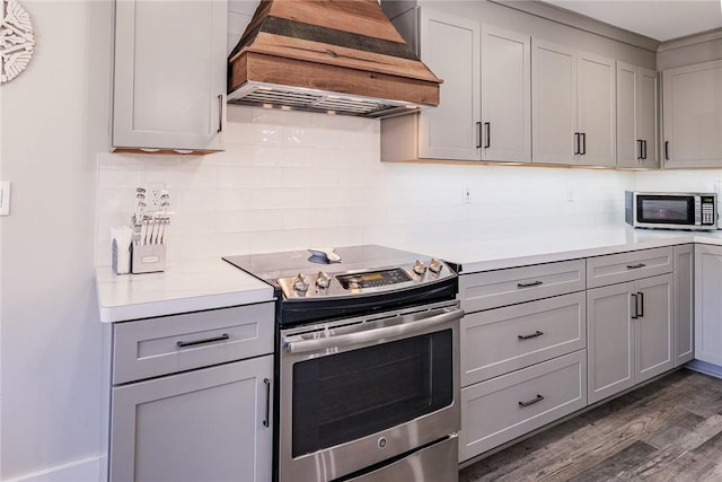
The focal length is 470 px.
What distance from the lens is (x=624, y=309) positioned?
2648 millimetres

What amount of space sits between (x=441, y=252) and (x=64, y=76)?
1769 millimetres

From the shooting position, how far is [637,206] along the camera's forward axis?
137 inches

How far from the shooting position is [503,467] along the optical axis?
2125 millimetres

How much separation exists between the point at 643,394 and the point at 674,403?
16 centimetres

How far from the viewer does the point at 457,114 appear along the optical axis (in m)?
2.41

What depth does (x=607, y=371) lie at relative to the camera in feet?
8.48

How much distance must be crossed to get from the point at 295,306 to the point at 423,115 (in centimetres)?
124

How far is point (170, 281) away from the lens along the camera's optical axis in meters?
1.61

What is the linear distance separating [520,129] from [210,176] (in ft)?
5.63

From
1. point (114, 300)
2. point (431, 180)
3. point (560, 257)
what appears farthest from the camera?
point (431, 180)

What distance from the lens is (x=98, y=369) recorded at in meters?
1.91

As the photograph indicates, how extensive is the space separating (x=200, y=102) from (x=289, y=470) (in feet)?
4.43

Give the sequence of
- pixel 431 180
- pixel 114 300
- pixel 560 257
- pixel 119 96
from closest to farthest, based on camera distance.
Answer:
pixel 114 300, pixel 119 96, pixel 560 257, pixel 431 180

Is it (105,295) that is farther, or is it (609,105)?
(609,105)

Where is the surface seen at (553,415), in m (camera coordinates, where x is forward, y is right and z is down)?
(2.34, 0.96, 0.88)

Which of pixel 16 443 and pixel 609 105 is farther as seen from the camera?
pixel 609 105

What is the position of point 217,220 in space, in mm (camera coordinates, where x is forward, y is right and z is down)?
(2127, -656, -93)

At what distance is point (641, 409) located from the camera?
267 cm

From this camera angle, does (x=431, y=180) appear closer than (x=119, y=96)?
No

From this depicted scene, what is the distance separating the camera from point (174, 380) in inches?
54.5

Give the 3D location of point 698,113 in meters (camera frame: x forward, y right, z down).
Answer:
(3.35, 2.42, -0.91)

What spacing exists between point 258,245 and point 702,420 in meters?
2.55
